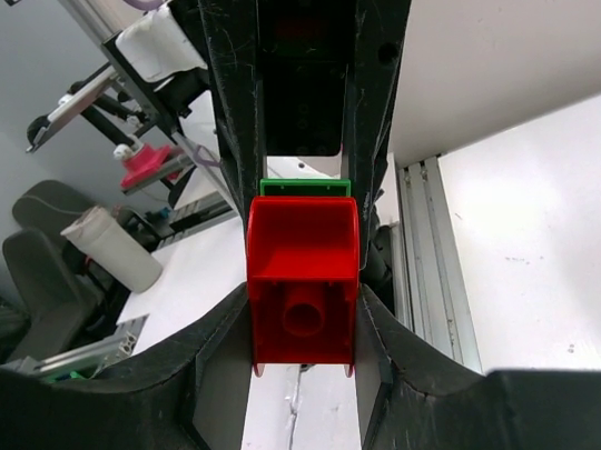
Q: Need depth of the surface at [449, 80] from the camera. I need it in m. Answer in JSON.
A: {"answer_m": 0.687}
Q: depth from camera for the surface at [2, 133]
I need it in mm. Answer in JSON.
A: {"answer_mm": 2462}
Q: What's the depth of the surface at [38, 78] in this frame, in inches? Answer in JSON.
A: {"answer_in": 88.1}
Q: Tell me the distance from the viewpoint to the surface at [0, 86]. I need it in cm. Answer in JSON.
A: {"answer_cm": 228.1}
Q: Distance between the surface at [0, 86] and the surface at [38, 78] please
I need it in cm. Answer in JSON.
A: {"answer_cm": 21.8}
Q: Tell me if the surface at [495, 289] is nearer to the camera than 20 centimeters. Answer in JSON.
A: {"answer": false}
